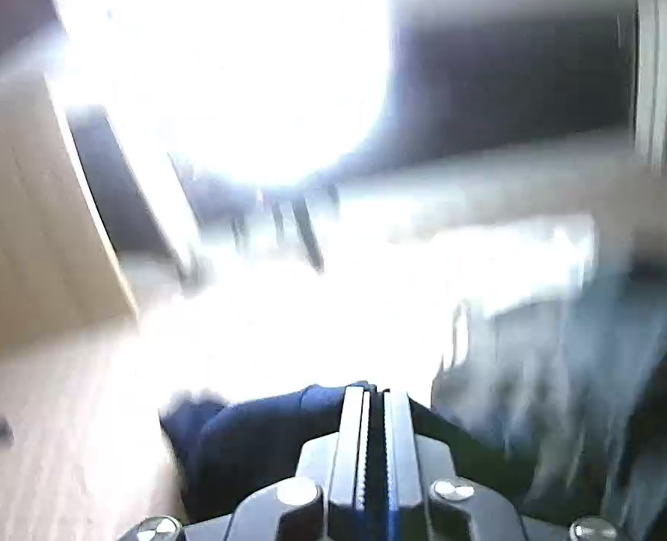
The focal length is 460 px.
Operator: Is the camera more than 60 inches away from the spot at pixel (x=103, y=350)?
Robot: nope
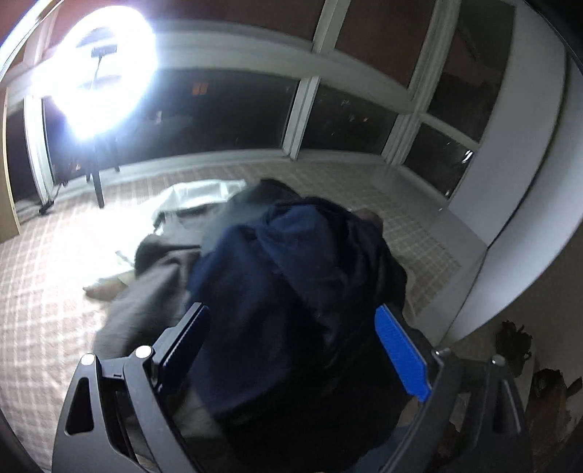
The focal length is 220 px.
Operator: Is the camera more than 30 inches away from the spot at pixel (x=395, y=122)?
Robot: yep
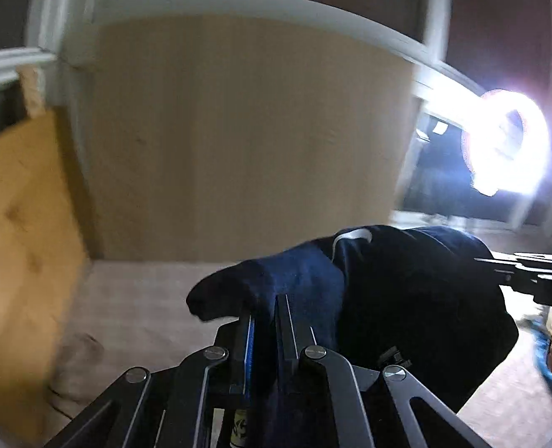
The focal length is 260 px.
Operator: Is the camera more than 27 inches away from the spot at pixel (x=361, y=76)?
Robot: nope
